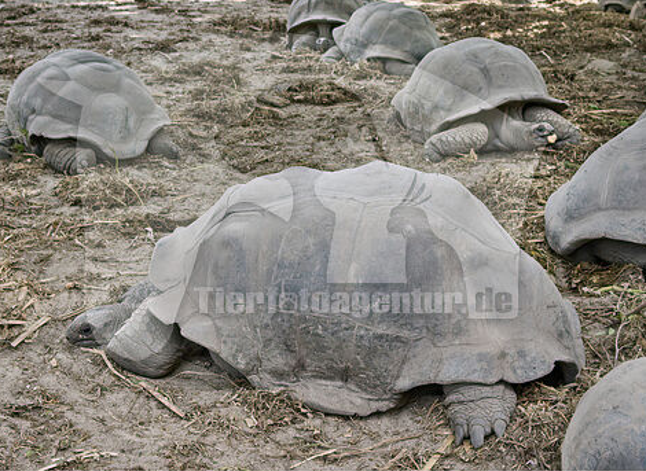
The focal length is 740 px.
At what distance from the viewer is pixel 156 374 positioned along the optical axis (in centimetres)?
267

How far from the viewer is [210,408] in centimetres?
249

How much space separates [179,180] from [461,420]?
2669 millimetres

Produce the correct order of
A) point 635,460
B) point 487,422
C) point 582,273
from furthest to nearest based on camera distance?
1. point 582,273
2. point 487,422
3. point 635,460

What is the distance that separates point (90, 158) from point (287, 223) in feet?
8.36

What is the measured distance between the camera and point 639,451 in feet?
5.97

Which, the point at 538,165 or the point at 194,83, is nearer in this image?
the point at 538,165

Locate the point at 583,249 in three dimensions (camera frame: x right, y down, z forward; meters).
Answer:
(1.18, 0.06, 3.41)

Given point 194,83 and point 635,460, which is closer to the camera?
point 635,460

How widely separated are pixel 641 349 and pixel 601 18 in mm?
7640

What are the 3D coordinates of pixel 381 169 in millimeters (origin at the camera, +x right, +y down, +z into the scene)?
(212, -240, 2703)

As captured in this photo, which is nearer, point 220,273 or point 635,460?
point 635,460

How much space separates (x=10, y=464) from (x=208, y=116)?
3.82 m

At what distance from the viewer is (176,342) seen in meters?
2.64

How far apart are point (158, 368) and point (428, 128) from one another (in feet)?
10.4

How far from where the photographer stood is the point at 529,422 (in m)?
2.36

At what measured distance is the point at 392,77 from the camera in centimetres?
696

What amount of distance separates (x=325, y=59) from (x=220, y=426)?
5810 millimetres

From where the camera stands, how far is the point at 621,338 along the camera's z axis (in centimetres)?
283

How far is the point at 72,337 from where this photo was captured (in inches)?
110

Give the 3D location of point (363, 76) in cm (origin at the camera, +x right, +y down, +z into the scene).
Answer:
(38, -149, 693)

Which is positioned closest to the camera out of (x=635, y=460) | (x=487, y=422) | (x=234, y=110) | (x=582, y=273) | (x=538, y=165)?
(x=635, y=460)

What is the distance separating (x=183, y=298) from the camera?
8.47 ft
